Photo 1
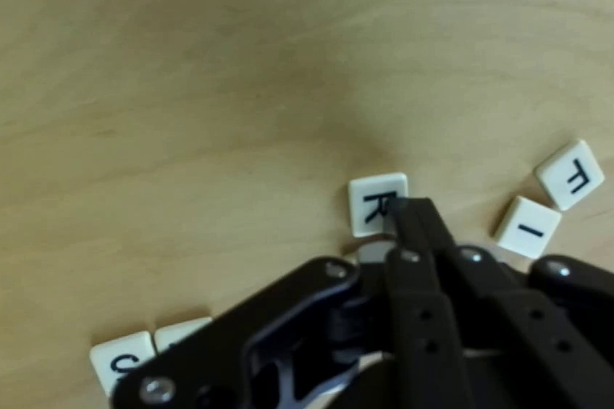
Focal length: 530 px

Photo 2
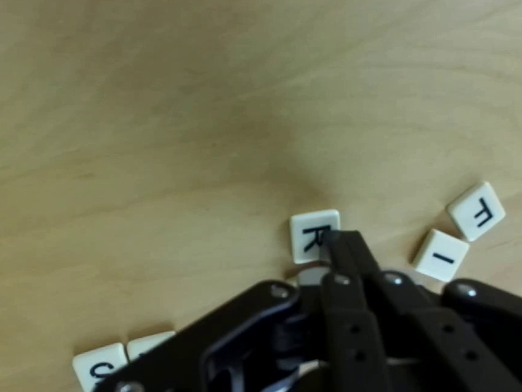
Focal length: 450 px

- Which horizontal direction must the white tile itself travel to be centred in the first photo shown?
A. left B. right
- A
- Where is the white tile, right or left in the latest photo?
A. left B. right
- B
